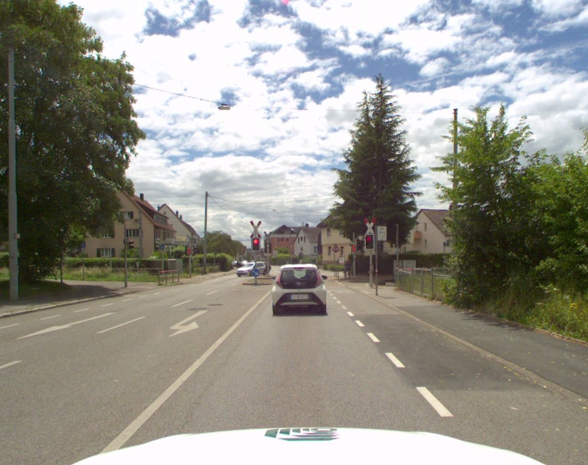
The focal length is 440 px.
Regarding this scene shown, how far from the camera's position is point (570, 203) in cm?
949

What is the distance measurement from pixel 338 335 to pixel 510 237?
729cm

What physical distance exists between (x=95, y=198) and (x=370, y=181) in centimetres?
2713

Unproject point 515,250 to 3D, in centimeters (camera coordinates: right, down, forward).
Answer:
(640, 53, 1279)

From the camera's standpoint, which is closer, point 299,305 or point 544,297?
point 544,297

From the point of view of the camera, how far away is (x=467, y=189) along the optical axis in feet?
40.6

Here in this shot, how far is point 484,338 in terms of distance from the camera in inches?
326

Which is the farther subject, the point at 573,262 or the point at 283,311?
the point at 283,311

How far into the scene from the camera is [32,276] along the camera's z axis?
25209 mm

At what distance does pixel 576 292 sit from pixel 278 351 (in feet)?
21.5

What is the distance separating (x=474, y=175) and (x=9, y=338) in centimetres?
1189

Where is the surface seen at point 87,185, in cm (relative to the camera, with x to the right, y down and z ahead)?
(-1113, -243, 2415)

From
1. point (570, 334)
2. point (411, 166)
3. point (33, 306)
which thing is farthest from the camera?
point (411, 166)

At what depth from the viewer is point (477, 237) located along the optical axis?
13.1 meters

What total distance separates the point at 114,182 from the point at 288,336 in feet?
69.7

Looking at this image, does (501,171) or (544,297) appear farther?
(501,171)

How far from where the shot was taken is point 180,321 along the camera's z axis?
38.5 feet

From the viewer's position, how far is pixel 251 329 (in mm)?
10051

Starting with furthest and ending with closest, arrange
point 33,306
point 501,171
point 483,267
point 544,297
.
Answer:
point 33,306, point 483,267, point 501,171, point 544,297

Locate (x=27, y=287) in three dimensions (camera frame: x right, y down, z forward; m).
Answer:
(-14.28, 2.94, 23.64)

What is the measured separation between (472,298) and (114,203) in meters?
18.9

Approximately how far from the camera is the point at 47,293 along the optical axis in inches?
868

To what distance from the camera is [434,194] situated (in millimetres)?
14518
